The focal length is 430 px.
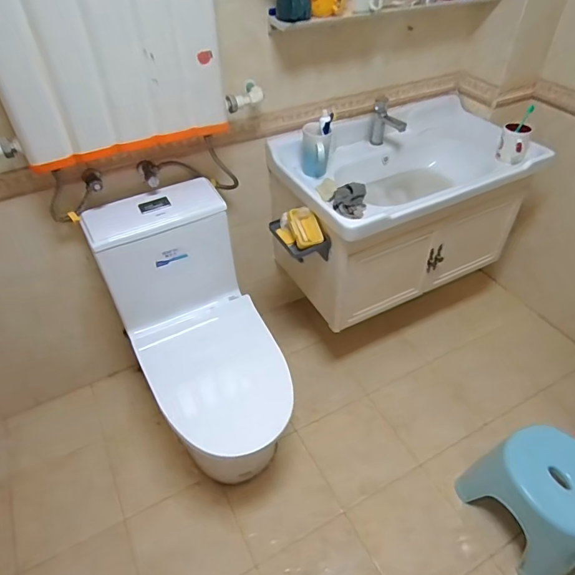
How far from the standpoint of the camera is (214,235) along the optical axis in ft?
4.076

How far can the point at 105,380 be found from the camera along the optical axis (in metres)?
1.566

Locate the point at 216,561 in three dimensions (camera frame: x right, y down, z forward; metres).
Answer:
(-0.195, 0.756, 1.190)

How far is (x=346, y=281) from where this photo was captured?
4.169 feet

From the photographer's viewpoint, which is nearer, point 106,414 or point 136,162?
point 136,162

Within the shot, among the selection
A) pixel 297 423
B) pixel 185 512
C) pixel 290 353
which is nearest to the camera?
pixel 185 512

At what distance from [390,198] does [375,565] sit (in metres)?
1.087

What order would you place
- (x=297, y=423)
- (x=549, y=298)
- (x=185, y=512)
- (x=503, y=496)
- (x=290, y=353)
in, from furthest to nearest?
(x=549, y=298)
(x=290, y=353)
(x=297, y=423)
(x=185, y=512)
(x=503, y=496)

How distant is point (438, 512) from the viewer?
1.258 metres

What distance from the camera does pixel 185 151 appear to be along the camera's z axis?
125.0cm

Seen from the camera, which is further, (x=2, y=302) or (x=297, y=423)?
(x=297, y=423)

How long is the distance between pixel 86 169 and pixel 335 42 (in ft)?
2.576

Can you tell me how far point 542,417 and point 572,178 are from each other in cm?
87.0

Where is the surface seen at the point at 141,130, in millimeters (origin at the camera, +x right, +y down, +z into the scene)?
(-349, -377, 1035)

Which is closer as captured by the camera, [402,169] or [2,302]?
[2,302]

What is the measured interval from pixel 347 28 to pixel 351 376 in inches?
44.42

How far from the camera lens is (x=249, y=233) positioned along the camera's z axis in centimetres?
155.5

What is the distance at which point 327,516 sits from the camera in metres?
1.266

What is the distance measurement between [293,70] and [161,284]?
73.7 centimetres

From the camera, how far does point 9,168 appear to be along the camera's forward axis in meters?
1.016

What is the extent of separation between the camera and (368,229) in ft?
3.715

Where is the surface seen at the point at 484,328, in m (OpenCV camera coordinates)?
(0.794, 0.167, 1.735)

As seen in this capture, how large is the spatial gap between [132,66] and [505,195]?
3.780ft
